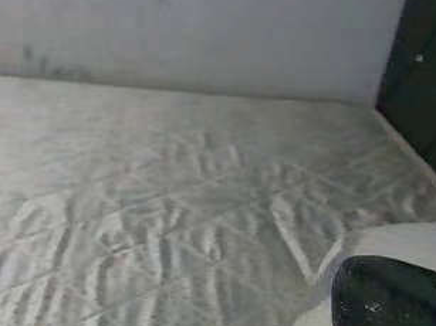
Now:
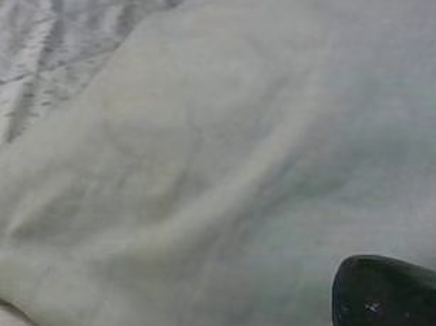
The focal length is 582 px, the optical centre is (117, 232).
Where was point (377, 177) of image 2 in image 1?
out of view
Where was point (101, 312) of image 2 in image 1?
out of view
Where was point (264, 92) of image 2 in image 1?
out of view
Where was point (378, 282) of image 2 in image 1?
on the gripper
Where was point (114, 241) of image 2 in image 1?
out of view
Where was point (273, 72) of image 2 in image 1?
out of view
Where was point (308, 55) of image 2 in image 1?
out of view
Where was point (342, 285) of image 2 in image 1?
on the gripper
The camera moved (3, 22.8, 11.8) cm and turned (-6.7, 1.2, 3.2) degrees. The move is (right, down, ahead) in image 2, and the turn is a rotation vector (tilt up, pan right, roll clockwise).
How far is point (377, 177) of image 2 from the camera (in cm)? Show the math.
Match in image 1: out of view, so can't triangulate
Depth: about 17.5 cm
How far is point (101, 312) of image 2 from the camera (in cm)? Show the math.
Match in image 1: out of view, so can't triangulate
Depth: about 23.2 cm
